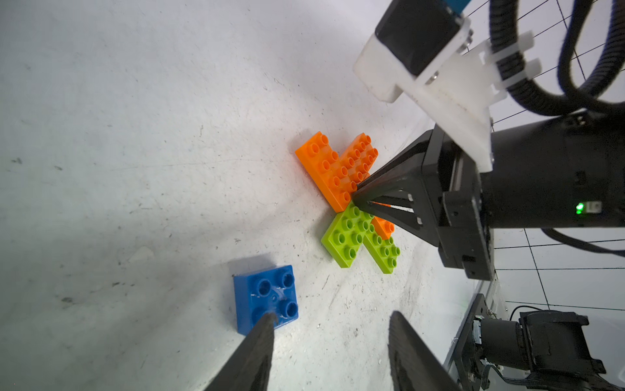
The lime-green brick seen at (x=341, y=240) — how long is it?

4.8 cm

